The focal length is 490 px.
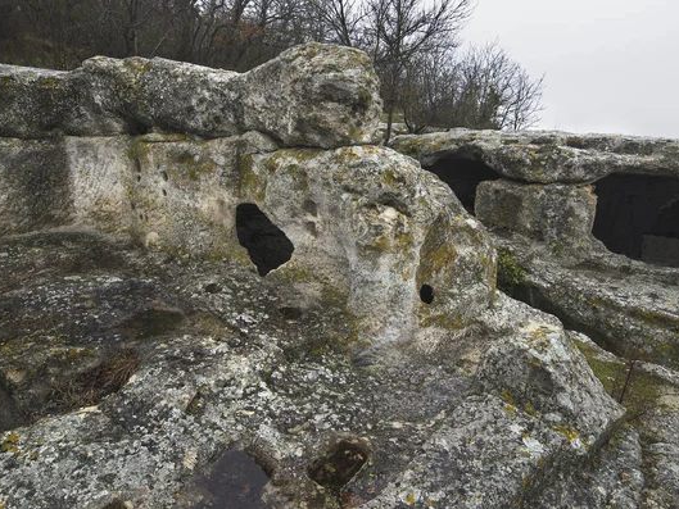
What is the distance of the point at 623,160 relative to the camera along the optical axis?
853cm

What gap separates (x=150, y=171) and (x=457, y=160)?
7.45 metres

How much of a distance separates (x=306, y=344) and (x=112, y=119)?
419 centimetres

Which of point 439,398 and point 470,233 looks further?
point 470,233

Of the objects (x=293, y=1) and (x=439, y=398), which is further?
(x=293, y=1)

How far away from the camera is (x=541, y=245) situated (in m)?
8.97

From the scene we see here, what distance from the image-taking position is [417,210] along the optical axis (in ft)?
16.0

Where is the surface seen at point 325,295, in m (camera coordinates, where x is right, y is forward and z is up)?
(-0.15, 5.18, -0.43)

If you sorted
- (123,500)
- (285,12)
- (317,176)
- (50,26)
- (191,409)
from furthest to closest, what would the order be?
(285,12) > (50,26) > (317,176) > (191,409) > (123,500)

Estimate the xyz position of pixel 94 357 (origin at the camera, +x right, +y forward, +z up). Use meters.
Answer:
(-2.08, 4.22, -0.87)

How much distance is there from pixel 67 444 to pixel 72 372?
897 mm

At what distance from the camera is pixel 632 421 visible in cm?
444

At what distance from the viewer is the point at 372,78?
5039 mm

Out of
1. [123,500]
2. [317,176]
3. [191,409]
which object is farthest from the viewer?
[317,176]

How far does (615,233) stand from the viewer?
471 inches

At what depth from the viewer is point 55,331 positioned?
4499mm

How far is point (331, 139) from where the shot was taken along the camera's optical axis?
16.7ft

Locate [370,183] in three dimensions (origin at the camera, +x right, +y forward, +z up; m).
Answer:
(0.30, 4.71, 0.68)

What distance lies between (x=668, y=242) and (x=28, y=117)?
13702 millimetres

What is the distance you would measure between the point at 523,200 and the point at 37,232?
309 inches

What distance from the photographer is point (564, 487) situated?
343cm

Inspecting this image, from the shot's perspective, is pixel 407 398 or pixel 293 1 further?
pixel 293 1

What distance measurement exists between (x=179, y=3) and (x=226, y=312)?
40.6 feet
